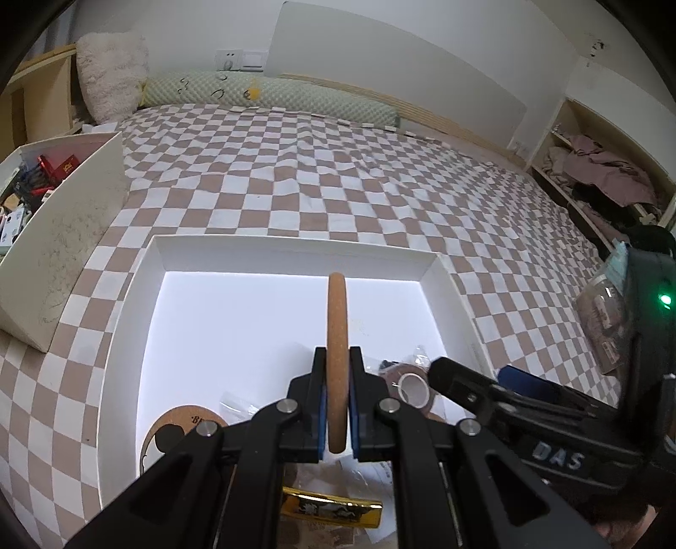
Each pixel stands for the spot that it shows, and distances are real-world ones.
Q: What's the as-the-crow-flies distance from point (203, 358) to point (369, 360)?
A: 151 millimeters
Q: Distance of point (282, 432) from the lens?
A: 66 millimeters
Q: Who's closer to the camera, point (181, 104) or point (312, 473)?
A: Point (312, 473)
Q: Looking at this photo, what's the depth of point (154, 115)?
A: 464 millimeters
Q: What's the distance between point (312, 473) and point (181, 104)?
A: 896 millimeters
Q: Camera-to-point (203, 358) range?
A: 198 millimeters
